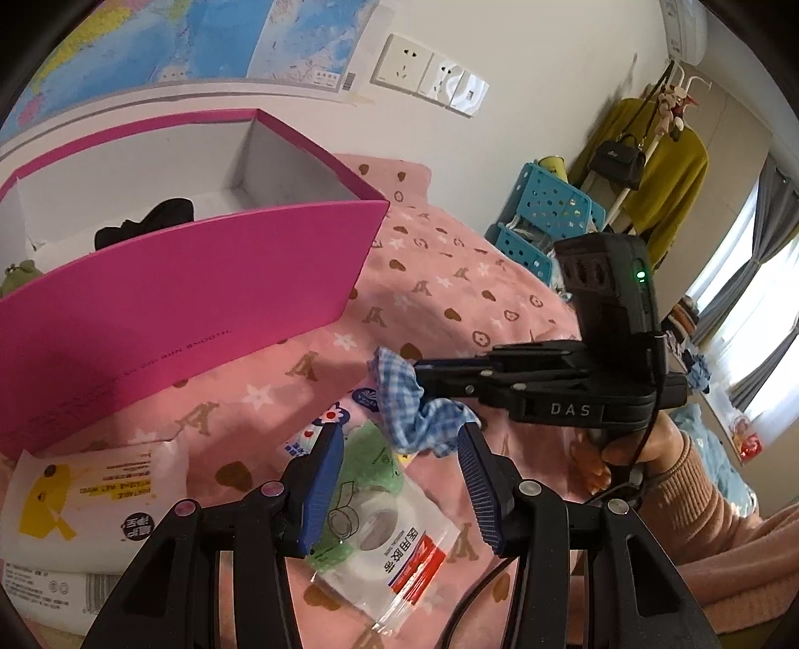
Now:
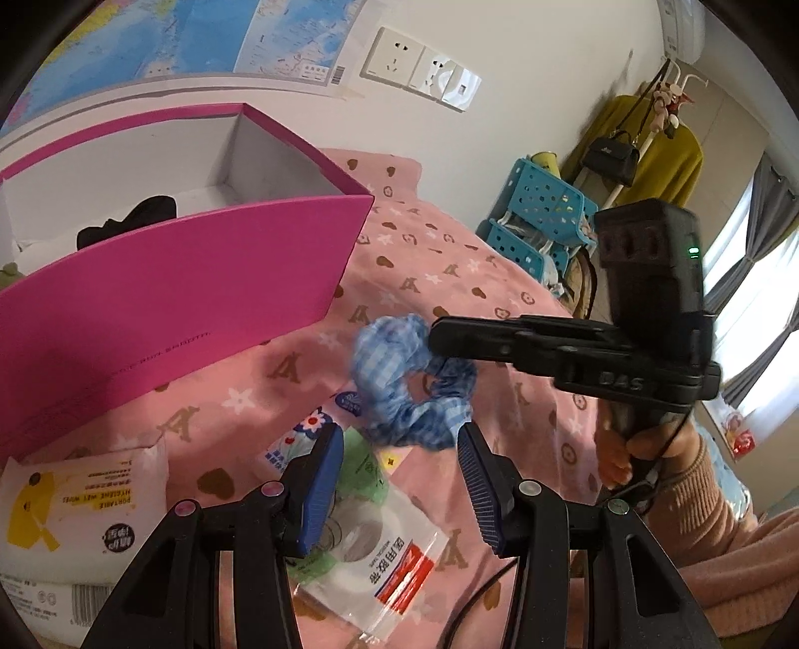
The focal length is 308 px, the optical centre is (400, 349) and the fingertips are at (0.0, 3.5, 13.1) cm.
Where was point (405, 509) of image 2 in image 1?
[419, 501]
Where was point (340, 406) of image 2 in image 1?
[357, 401]
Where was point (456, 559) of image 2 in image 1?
[467, 551]
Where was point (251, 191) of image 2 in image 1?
[266, 196]
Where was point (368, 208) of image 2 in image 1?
[383, 213]
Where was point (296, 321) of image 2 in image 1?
[312, 321]
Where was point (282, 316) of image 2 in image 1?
[298, 317]
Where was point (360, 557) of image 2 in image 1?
[376, 546]
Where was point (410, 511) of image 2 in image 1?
[423, 503]
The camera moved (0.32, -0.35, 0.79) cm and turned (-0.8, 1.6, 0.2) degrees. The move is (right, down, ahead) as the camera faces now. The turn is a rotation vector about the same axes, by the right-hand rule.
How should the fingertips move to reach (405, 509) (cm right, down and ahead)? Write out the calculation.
Same point in image 1: (419, 501)
Lens distortion: too large to triangulate
Estimated depth ≈ 13.6 cm
Right of the camera ≈ 0.3 cm
Down from the camera ≈ 7.8 cm
Offset = (right, down, depth) − fingertips = (0.3, 7.8, 13.6) − (0.0, 3.5, 13.1) = (0.3, 4.3, 0.5) cm
Would closing now pinch that exact spot? no
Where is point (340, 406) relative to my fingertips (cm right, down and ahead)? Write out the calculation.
Same point in image 1: (357, 401)
Lens distortion: small
With the camera's turn undone = (357, 401) rotated by (0.8, -1.6, -0.2) degrees = (348, 397)
Parallax in y = 397 − 406 = -9 px, too small to triangulate
Estimated depth ≈ 15.7 cm
Right of the camera = (x − centre x) × depth ÷ focal length = (340 − 400) × 15.7 ÷ 308 = -3.1 cm
Down from the camera = (y − centre y) × depth ÷ focal length = (406 − 349) × 15.7 ÷ 308 = 2.9 cm
Offset = (right, down, depth) − fingertips = (-3.1, 2.9, 15.7) − (0.0, 3.5, 13.1) = (-3.1, -0.6, 2.6) cm
Would closing now pinch that exact spot? no
